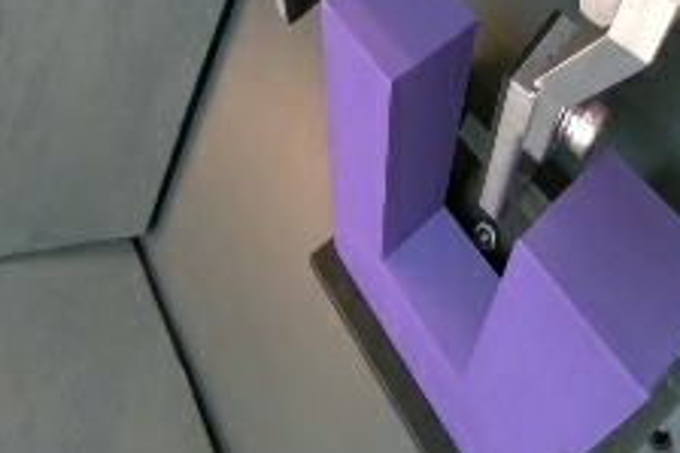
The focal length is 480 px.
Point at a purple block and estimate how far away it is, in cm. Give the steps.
Location: (526, 372)
Edges: (329, 106), (633, 411)
Size in the image = √((633 − 329)² + (411 − 106)²) = 431 px
Physical size ≈ 9.9 cm
Depth = focal length × physical size ÷ size in the image = 480 × 9.9 ÷ 431 = 11.0 cm
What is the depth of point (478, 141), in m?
0.146
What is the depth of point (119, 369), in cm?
31.8
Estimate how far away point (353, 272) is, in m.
0.194
